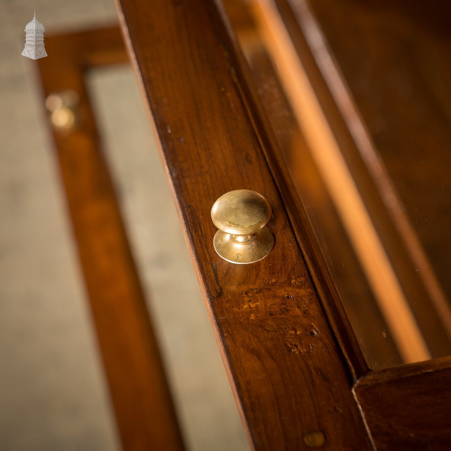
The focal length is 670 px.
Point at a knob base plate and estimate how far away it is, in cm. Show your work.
Position in the image: (244, 247)
Endpoints: (214, 249), (273, 245)
Size in the image = √((273 - 214)² + (249 - 245)²) = 59 px
Actual size ≈ 2.5 cm
Depth = focal length · actual size / size in the image = 670 · 2.5 / 59 = 28.4 cm
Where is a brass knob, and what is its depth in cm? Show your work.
Position in the image: (242, 226)
Endpoints: (238, 189), (245, 263)
Size in the image = √((245 - 238)² + (263 - 189)²) = 74 px
Actual size ≈ 3.1 cm
Depth = focal length · actual size / size in the image = 670 · 3.1 / 74 = 28.1 cm
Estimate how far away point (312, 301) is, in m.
0.275
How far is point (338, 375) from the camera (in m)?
0.262
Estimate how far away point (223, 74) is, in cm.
33.7
